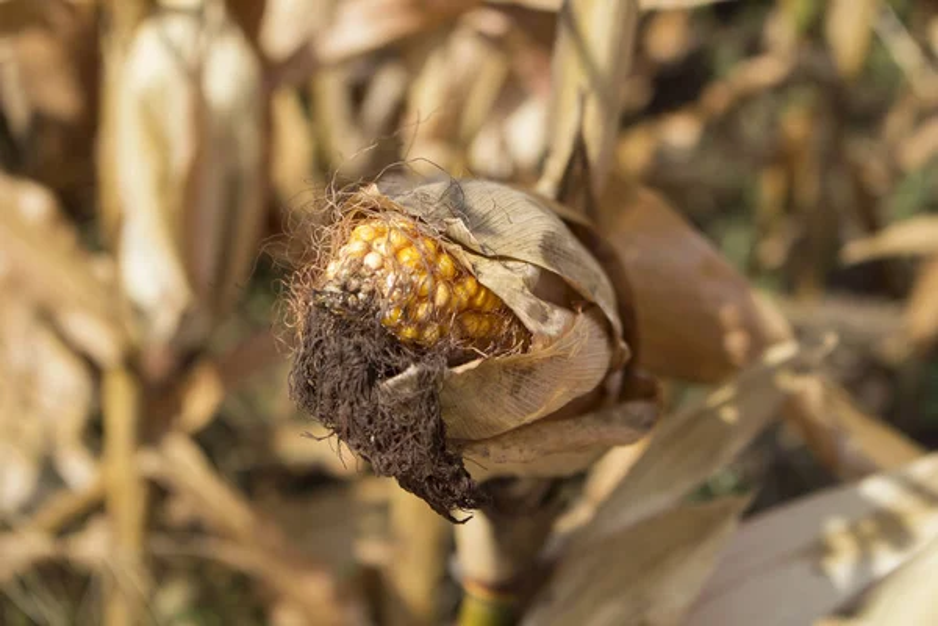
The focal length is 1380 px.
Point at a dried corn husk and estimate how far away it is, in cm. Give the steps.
Pixel: (501, 384)
Endpoints: (375, 187), (601, 453)
Size in pixels = sqrt((601 - 375)^2 + (453 - 187)^2) = 349 px
True size: about 8.3 cm
Distance = focal length * true size / size in pixels = 1380 * 8.3 / 349 = 32.8 cm
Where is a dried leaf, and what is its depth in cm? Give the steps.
Pixel: (704, 437)
Endpoints: (591, 534), (829, 346)
Size in pixels = sqrt((829 - 591)^2 + (534 - 346)^2) = 303 px
True size: about 9.7 cm
Distance = focal length * true size / size in pixels = 1380 * 9.7 / 303 = 44.2 cm
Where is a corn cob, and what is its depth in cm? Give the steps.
Pixel: (418, 288)
Endpoints: (341, 246), (519, 343)
Size in pixels = sqrt((519 - 341)^2 + (343 - 246)^2) = 203 px
True size: about 4.7 cm
Distance = focal length * true size / size in pixels = 1380 * 4.7 / 203 = 32.0 cm
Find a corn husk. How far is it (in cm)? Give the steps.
Pixel: (515, 280)
Endpoints: (493, 183), (543, 440)
Size in pixels = sqrt((543 - 493)^2 + (440 - 183)^2) = 262 px
True size: about 6.2 cm
Distance = focal length * true size / size in pixels = 1380 * 6.2 / 262 = 32.7 cm
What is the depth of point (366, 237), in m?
0.331
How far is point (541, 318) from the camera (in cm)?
32.1
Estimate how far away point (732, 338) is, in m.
0.468
